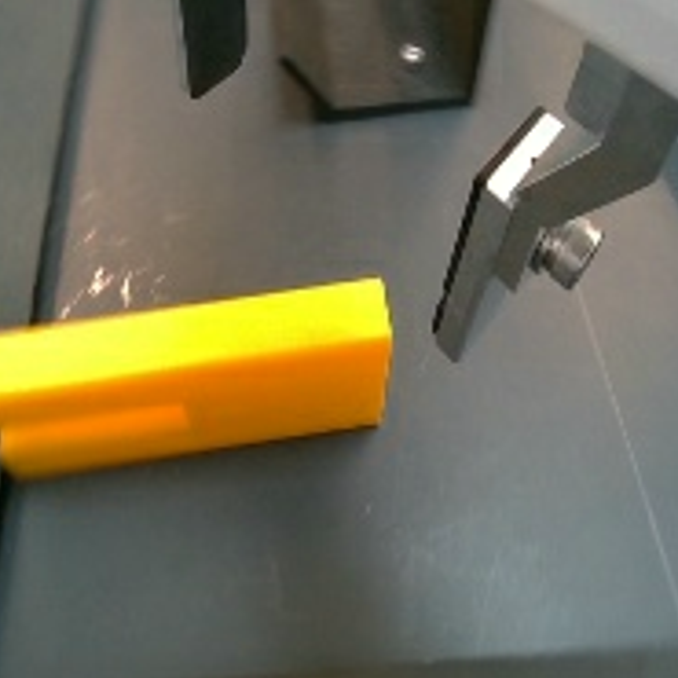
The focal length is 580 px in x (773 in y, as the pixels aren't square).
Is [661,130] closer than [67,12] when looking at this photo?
Yes

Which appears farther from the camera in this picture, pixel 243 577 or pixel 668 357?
pixel 668 357

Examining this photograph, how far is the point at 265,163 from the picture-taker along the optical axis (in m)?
0.298

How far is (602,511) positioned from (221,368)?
0.494 ft

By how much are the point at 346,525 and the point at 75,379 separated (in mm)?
108

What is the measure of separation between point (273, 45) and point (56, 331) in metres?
0.202

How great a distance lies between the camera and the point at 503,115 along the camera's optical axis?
0.314m

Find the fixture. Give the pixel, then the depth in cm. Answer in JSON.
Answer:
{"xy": [386, 27], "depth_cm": 33.1}

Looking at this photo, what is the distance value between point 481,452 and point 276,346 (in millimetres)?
95

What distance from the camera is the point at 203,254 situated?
0.273m

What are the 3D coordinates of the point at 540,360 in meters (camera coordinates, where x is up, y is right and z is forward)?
(-0.007, 0.086, 0.255)

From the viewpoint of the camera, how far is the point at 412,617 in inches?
8.38

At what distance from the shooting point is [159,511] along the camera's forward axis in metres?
0.224

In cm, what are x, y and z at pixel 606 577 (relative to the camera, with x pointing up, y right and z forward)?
(-6.5, 9.6, 22.1)

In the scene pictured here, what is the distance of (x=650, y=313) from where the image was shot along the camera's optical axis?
0.266 metres

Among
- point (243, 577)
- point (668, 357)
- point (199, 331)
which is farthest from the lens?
point (668, 357)

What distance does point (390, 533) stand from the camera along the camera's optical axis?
0.736 feet

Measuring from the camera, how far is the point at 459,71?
0.312m
